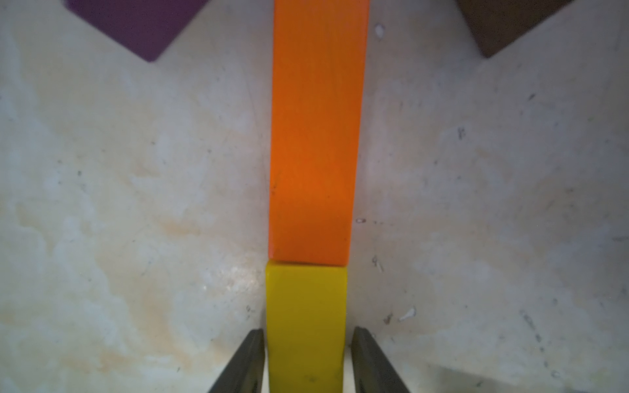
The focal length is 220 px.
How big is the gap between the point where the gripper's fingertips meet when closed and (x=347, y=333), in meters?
0.016

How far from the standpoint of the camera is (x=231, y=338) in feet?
0.331

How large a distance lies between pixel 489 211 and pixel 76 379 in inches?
8.01

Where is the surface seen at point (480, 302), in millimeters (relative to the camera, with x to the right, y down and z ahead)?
(72, 37, 92)

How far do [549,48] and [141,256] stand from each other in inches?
6.83

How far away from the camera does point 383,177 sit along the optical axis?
0.278ft

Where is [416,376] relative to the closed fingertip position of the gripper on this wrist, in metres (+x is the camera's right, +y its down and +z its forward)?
(0.047, 0.020, 0.004)

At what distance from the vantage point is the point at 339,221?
75 millimetres

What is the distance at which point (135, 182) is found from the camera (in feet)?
0.300

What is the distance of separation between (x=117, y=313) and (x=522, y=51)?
0.191 m

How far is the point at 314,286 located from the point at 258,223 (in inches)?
1.31

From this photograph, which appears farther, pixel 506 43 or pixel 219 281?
pixel 219 281

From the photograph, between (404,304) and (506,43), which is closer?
(506,43)

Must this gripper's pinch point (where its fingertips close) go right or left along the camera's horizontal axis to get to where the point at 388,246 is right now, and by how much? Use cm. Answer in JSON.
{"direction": "right", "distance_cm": 3.1}

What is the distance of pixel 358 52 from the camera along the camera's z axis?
67 mm

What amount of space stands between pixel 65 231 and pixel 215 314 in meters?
0.074

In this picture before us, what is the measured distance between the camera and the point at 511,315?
9.3 cm

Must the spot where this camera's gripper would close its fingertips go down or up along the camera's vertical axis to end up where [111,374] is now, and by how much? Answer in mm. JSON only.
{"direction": "down", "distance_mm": 25}

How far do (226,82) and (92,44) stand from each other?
0.053 meters

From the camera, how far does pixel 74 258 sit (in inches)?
3.87

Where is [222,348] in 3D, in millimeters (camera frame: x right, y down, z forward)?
(-41, 60, 102)

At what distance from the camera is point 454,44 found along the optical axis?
3.03 inches

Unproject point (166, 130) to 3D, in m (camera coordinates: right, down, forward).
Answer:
(-0.057, -0.029, 0.087)

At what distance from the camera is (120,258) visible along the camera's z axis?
97 mm
